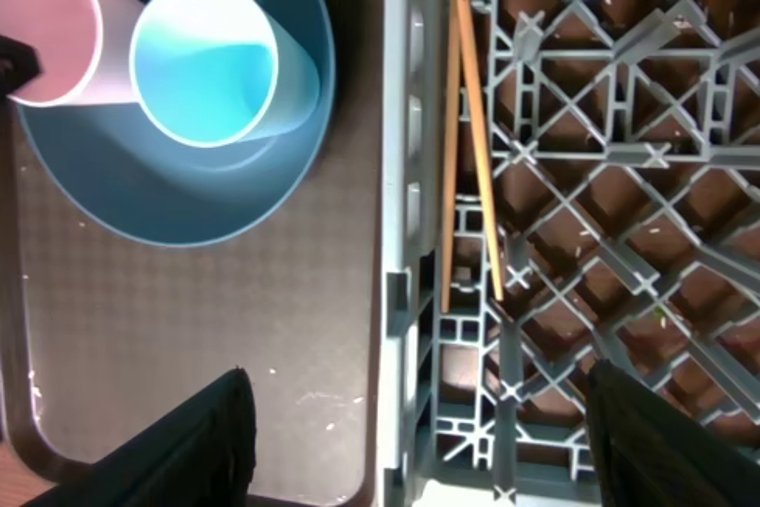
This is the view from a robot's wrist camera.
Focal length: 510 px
(1) From the camera's view, which way, right or left, would the light-blue cup at (x=223, y=70) need to slide to meet the gripper?
Solution: right
(2) To drag the light-blue cup at (x=223, y=70) away from the small pink cup at (x=47, y=3), should I pull it leftward in the picture?
Solution: no
(3) Should a rope on the small pink cup at (x=47, y=3) be pulled rightwards to centre it in the frame?
Solution: yes
